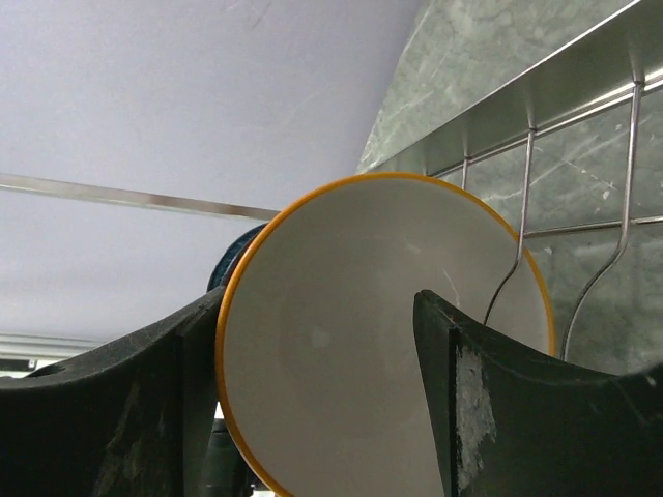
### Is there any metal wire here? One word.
Yes

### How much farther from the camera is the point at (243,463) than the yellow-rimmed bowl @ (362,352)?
30.3 cm

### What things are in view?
A pale round dish with a coloured rim, a metal wire rack, and two dark gripper fingers are in view.

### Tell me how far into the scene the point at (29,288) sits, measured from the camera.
65.7 cm

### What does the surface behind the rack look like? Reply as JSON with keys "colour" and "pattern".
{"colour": "grey-green", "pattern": "marbled"}

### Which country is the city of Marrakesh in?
Morocco

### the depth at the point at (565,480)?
5.5 cm

